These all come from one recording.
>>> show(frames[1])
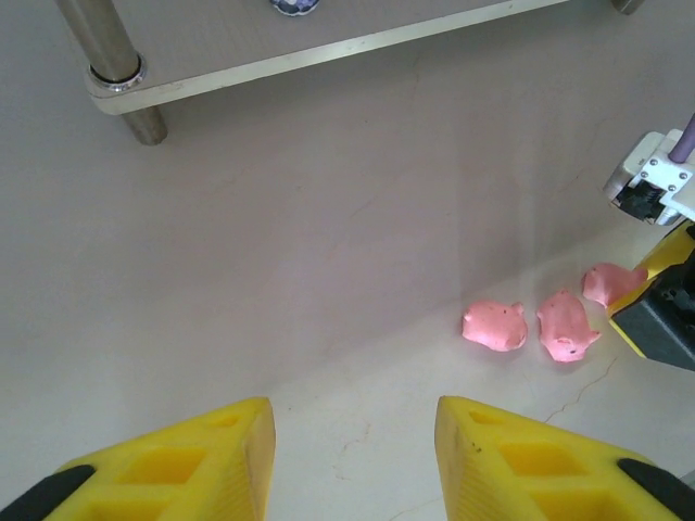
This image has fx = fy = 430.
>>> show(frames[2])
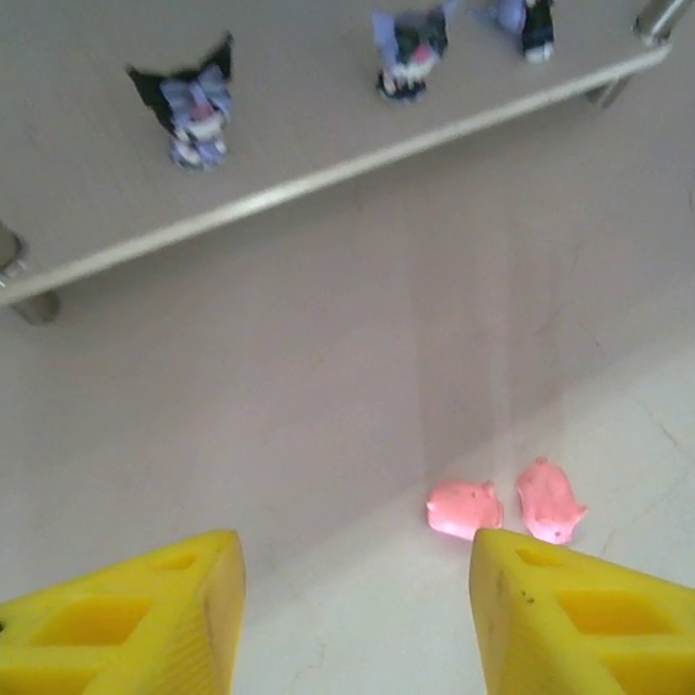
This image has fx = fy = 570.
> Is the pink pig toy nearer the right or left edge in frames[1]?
Right.
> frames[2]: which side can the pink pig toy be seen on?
Right.
